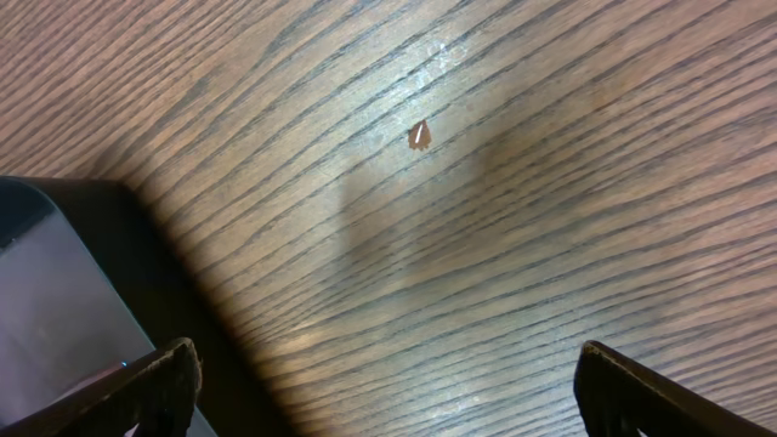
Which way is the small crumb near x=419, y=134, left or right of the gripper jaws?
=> right
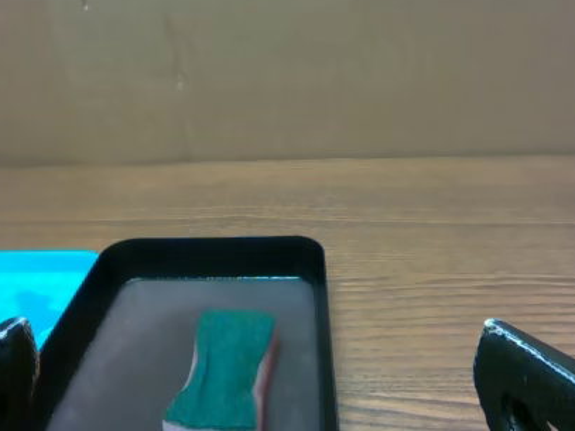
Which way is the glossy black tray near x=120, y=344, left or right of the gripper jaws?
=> left
